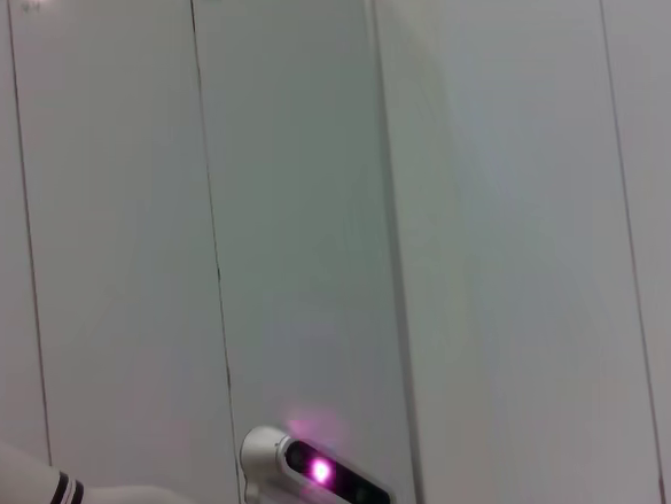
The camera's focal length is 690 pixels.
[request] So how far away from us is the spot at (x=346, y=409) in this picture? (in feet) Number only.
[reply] 4.8
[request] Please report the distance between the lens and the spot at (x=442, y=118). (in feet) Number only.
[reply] 3.8
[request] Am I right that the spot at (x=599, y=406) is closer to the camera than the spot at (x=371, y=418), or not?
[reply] yes
